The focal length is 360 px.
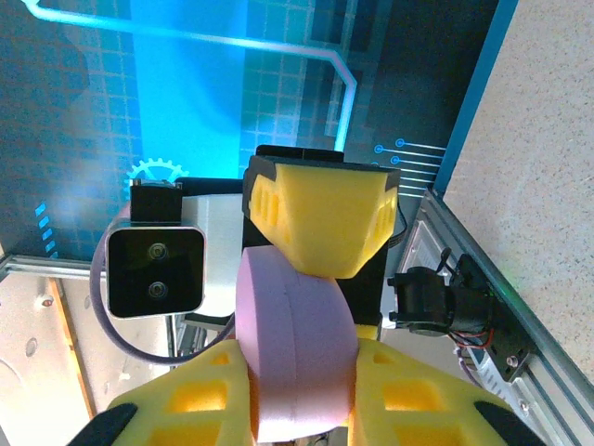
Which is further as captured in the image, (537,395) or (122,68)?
(122,68)

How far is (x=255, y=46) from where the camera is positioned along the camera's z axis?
24.90 inches

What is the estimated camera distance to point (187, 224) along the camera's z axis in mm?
167

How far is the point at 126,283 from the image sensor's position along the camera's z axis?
0.157 m

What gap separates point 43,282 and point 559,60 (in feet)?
9.891

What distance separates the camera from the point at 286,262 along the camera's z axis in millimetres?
97

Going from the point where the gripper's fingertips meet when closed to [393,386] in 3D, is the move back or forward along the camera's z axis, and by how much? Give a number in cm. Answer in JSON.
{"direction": "back", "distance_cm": 2.4}

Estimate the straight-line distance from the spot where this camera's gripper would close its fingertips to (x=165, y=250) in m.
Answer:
0.093

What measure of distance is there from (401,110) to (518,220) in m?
0.316

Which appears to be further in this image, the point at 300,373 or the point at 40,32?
the point at 40,32

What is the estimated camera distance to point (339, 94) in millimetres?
677

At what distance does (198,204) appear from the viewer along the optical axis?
0.587ft

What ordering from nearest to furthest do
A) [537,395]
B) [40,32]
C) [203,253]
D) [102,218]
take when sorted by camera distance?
1. [203,253]
2. [537,395]
3. [40,32]
4. [102,218]

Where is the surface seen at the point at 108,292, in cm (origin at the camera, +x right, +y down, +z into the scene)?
(-8.2, 2.8, 15.6)

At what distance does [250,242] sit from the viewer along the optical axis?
170mm

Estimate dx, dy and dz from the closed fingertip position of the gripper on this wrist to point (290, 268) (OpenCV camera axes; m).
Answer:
(-0.003, -0.024, 0.002)

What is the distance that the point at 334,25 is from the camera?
61.8 centimetres

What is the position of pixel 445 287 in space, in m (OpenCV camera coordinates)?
(0.202, 0.084, 0.498)

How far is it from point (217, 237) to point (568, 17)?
0.518m

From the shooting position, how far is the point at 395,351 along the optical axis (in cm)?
8.2

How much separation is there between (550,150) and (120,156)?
0.730 m

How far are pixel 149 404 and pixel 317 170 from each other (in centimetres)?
6.8

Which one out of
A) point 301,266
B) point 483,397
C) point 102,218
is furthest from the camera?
point 102,218

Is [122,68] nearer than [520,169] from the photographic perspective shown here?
No

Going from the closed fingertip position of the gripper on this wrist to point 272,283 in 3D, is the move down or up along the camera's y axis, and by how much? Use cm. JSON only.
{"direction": "up", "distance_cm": 2.1}

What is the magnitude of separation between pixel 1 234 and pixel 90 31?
0.517 metres

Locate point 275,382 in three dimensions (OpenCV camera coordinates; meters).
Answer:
(-0.005, 0.033, 0.076)
